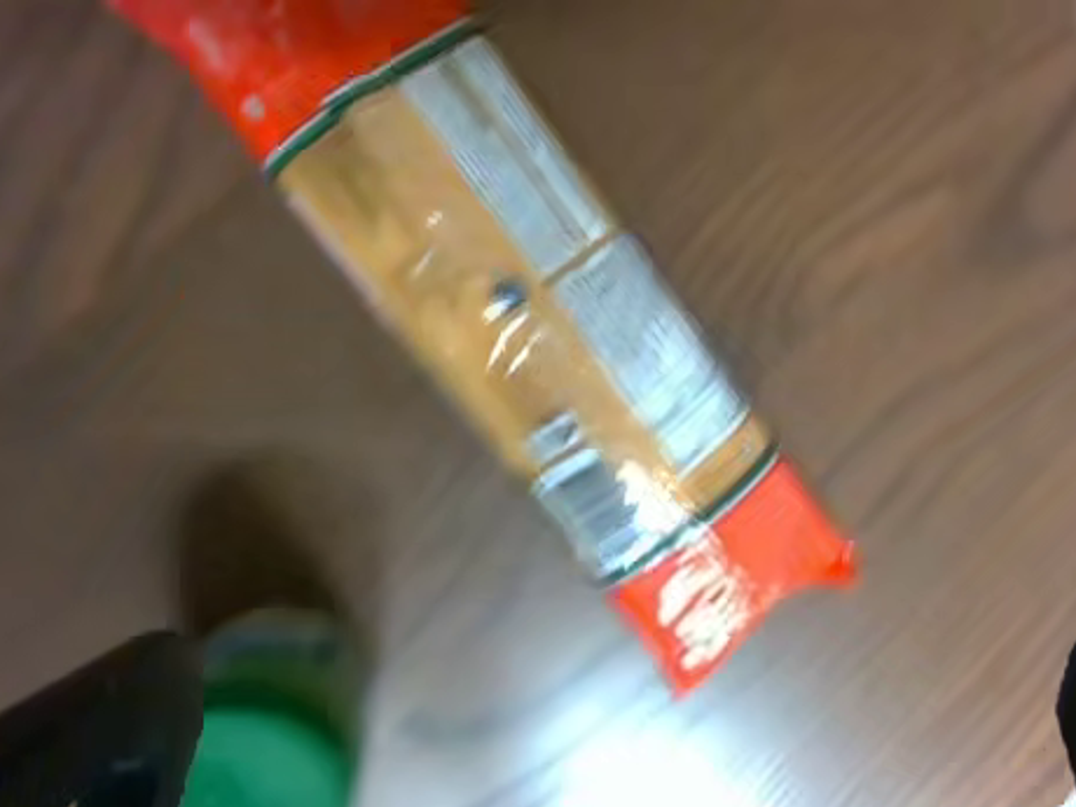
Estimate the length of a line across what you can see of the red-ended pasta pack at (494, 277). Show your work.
Real span ≈ 8.4 cm
Edge pixels: (407, 349), (597, 193)
Apparent span = √((597 − 407)² + (349 − 193)²) = 246 px
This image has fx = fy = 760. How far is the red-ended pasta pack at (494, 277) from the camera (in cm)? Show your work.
Depth = focal length × real span ÷ apparent span = 760 × 8.4 ÷ 246 = 26.0 cm
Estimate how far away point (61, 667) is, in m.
0.261
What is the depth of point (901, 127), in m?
0.314
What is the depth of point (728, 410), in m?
0.278
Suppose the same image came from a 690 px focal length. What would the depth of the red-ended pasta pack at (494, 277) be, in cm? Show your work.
Depth = focal length × real span ÷ apparent span = 690 × 8.4 ÷ 246 = 23.6 cm
